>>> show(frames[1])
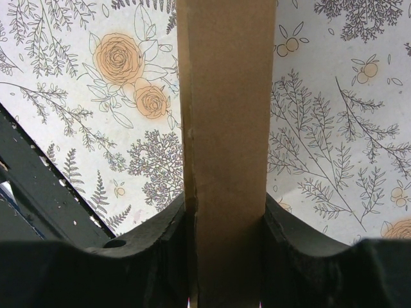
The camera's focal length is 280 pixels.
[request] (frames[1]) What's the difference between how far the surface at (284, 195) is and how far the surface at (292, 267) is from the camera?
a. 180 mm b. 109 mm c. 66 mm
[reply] a
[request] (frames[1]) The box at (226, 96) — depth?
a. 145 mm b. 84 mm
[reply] b
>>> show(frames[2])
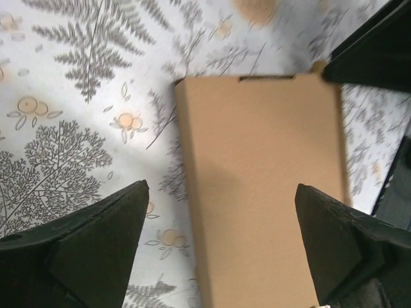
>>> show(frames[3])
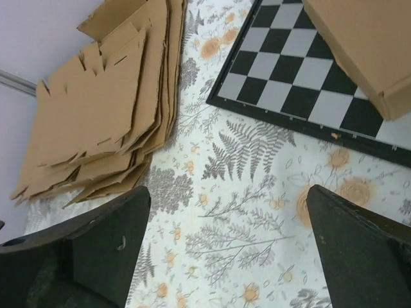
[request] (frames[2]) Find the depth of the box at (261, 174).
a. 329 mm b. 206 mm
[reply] b
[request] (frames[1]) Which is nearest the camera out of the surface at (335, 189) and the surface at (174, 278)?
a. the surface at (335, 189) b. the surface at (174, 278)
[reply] b
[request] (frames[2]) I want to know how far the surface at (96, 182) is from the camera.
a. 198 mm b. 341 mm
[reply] a
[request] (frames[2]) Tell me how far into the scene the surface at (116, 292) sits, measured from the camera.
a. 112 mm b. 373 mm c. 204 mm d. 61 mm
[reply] a
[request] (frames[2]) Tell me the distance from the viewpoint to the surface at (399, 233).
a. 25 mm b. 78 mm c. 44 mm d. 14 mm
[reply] b
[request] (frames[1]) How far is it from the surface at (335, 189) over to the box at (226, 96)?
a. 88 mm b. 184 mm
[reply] b
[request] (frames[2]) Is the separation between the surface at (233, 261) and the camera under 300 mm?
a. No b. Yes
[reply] b
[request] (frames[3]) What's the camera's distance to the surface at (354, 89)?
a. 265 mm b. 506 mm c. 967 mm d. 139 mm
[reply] a
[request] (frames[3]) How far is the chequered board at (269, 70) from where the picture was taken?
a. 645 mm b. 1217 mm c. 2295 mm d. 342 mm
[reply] d
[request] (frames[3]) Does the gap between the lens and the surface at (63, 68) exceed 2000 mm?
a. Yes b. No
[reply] b
